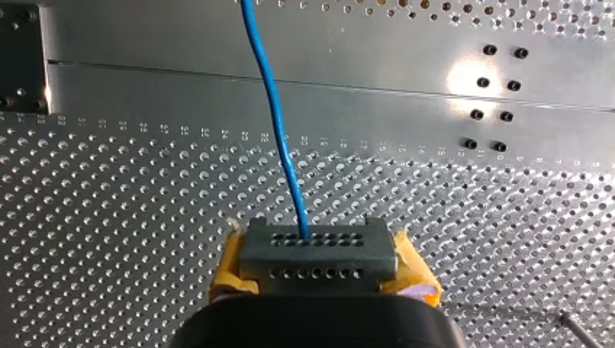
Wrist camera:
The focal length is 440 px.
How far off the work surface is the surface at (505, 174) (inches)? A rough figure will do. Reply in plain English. The surface at (505, 174) is 0 inches above the work surface.
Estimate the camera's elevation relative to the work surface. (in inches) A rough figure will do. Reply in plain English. The camera is 17 inches above the work surface.
